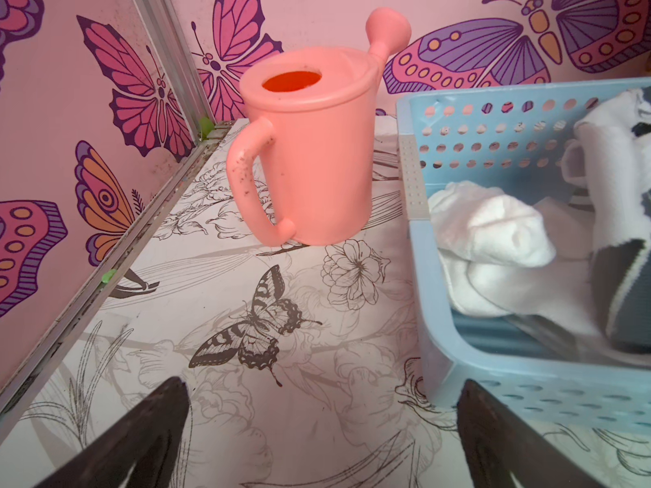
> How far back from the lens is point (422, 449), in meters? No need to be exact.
Around 0.15 m
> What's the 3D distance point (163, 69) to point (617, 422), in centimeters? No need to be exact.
Around 54 cm
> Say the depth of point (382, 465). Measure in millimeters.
Around 144 mm
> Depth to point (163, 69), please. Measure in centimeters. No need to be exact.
Around 38 cm
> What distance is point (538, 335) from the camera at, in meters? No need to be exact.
Around 0.17 m
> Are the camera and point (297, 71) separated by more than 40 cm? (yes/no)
No
